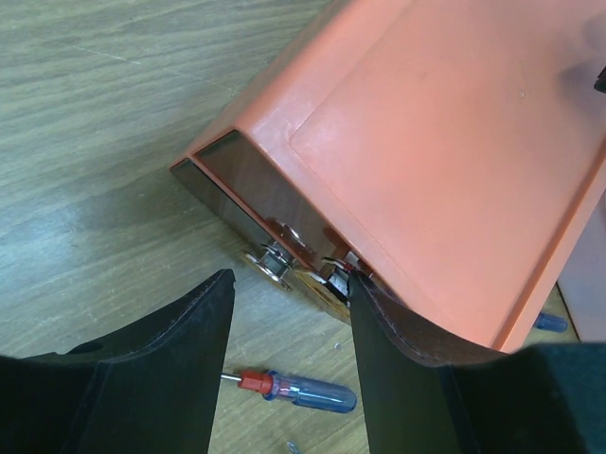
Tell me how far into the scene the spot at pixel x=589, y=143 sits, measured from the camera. Its depth is about 7.7 in.
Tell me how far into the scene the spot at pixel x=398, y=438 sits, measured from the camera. Its depth is about 2.9 in.
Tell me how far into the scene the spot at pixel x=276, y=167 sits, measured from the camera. Its depth is about 4.3 in.
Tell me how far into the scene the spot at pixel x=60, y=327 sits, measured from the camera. Its depth is about 8.3 in.
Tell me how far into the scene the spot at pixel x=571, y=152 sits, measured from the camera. Its depth is about 7.4 in.
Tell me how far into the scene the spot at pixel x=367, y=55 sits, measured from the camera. Its depth is about 4.9 in.
